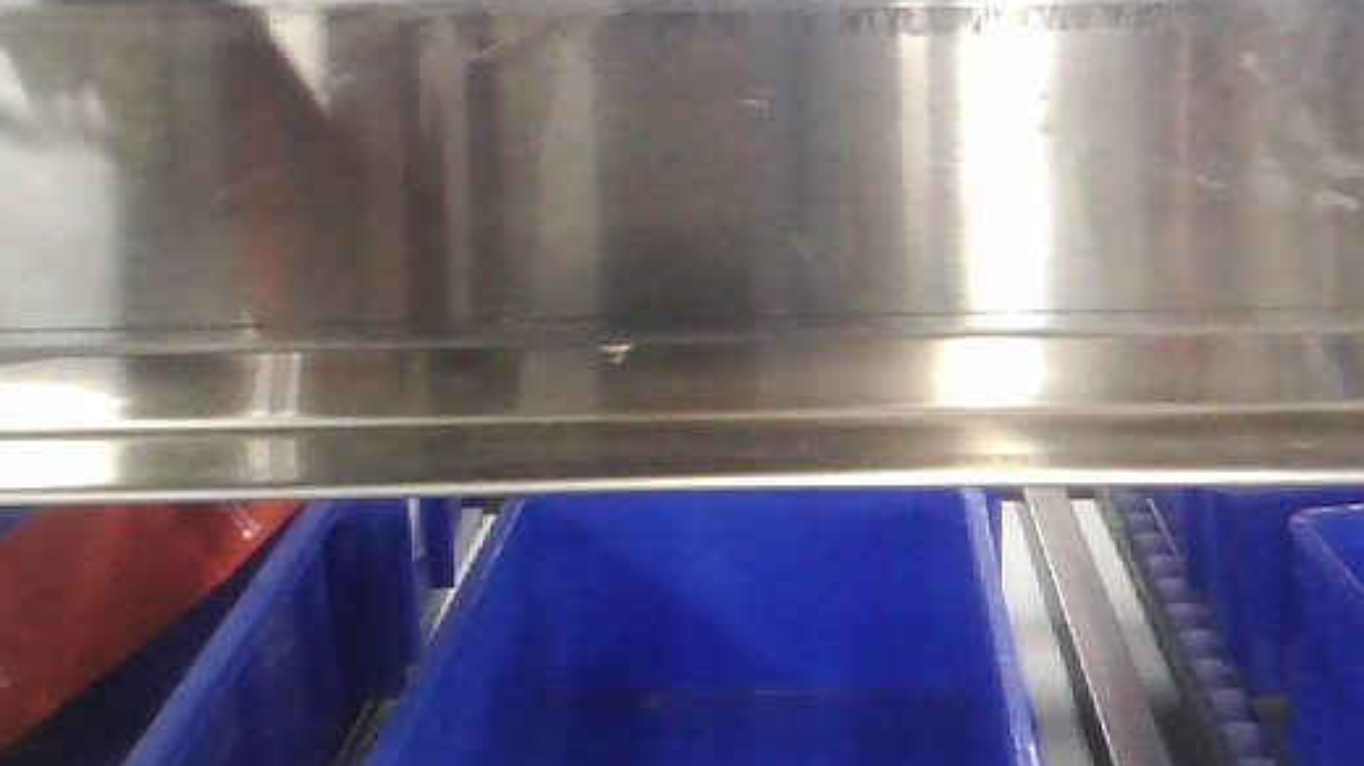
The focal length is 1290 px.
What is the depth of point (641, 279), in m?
0.249
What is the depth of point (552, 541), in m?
0.899
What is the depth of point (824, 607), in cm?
91.2
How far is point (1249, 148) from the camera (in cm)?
24.1
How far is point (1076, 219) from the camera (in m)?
0.245
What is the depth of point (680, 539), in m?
0.901
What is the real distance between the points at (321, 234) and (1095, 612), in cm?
84.3
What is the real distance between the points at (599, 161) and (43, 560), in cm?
71.7
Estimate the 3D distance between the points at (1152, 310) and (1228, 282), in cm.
1.5
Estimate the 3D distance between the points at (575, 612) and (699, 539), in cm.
10.7
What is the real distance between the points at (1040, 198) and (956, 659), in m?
0.732
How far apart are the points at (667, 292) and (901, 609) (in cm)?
70.7
